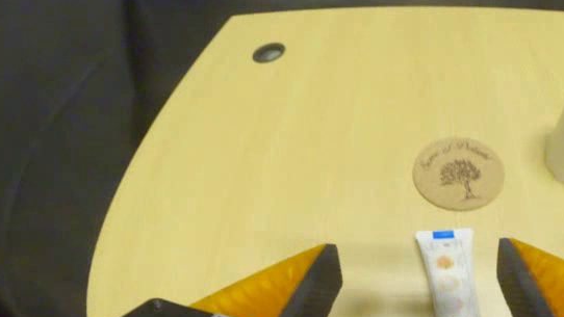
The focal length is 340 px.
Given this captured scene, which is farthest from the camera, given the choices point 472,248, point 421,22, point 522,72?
point 421,22

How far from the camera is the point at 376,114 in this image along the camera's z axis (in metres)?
0.420

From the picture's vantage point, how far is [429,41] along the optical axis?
49.1 cm

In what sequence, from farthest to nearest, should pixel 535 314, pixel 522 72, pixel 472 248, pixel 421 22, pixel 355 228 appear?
1. pixel 421 22
2. pixel 522 72
3. pixel 355 228
4. pixel 472 248
5. pixel 535 314

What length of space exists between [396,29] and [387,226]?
420mm

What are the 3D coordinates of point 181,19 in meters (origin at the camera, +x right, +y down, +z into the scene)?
(-0.325, -0.414, 0.862)

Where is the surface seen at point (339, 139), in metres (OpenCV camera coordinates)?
(0.072, -0.027, 0.411)

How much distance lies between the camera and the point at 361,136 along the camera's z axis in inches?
15.93

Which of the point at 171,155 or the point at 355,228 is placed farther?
the point at 171,155

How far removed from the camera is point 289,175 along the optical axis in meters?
0.399

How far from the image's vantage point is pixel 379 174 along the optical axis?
1.192 feet

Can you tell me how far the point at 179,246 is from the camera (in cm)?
37.5

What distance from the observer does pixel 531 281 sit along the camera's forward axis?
9.3cm

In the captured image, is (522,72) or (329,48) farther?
(329,48)

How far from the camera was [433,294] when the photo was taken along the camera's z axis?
258mm

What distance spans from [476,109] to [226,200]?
34.5 centimetres

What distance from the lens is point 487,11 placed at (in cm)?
51.1

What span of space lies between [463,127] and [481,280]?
21.8 centimetres

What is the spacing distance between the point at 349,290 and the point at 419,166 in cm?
17.5

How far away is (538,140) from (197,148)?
45.4cm

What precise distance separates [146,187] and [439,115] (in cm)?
41.8

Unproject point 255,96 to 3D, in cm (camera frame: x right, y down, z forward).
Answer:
(-4.4, -10.5, 51.0)

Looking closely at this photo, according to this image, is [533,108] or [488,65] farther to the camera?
[488,65]
